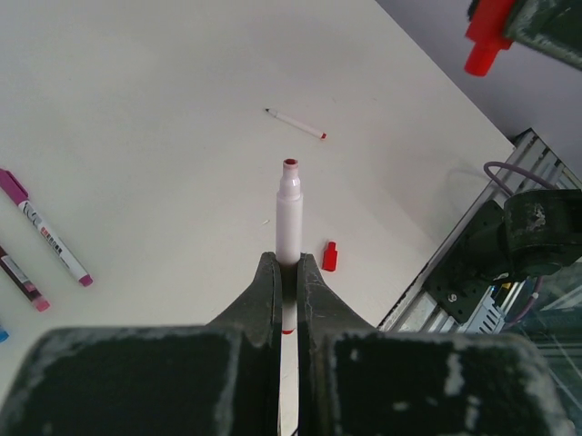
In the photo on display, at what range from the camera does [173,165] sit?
0.398 m

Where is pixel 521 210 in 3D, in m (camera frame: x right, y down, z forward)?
(0.250, -0.009, 0.385)

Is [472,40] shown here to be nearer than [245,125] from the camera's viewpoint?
Yes

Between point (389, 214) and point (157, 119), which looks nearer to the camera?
point (157, 119)

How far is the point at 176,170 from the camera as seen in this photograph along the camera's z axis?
39.7 centimetres

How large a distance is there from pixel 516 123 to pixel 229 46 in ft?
1.722

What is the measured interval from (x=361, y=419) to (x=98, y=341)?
0.026 meters

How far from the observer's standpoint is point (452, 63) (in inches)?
25.49

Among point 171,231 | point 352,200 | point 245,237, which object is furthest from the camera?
point 352,200

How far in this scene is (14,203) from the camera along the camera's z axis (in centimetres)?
33.2

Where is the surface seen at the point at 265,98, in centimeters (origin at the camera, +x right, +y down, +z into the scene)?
(-3.7, -16.1, 47.2)

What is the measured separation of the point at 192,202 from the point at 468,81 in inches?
22.02

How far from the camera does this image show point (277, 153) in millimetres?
449

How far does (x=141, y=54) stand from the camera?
434 mm

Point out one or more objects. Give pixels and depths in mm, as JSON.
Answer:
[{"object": "uncapped pen", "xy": [289, 211], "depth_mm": 116}]

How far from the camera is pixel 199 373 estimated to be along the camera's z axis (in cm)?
3.2

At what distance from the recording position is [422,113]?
56.3 centimetres

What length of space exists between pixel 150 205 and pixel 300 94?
0.257 meters
